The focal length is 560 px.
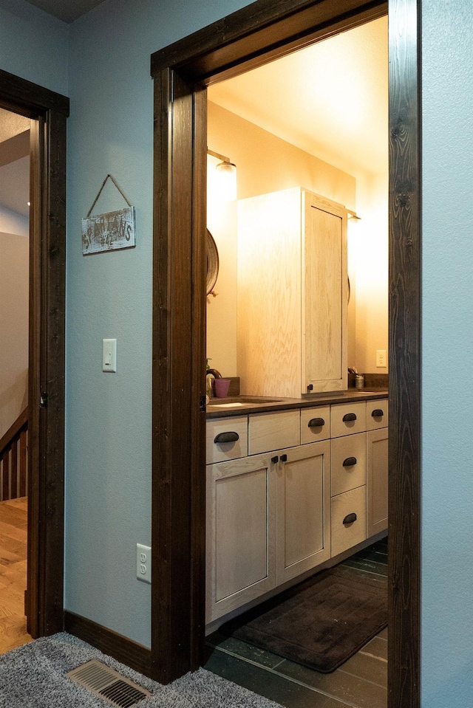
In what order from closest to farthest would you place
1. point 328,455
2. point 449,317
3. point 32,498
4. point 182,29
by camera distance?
1. point 449,317
2. point 182,29
3. point 32,498
4. point 328,455

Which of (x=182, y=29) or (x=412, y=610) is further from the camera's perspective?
(x=182, y=29)

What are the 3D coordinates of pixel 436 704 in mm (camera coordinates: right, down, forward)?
(449, 789, 1252)

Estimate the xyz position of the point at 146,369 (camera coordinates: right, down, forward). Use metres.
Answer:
(-0.31, 0.05, 1.93)

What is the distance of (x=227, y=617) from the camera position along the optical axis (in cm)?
227

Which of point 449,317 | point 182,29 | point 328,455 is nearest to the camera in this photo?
point 449,317

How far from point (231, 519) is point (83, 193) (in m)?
1.40

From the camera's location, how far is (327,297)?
3.04m

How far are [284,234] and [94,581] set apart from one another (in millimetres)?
1879

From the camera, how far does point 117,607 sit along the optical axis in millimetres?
2004

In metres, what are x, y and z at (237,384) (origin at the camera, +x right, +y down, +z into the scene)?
(0.01, 0.17, 3.09)

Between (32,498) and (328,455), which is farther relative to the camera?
(328,455)

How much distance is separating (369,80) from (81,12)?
143 centimetres

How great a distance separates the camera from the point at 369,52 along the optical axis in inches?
100

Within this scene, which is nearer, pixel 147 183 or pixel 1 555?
pixel 147 183

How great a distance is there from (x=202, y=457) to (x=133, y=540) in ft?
1.25

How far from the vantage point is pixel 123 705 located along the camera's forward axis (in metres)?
1.71

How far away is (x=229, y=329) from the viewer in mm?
3098

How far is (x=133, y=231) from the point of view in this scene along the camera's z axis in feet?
6.44

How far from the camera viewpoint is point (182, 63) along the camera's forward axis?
71.7 inches

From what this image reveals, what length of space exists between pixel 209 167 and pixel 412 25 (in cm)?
173

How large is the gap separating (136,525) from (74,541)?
0.38 m

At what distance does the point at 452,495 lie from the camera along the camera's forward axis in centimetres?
125
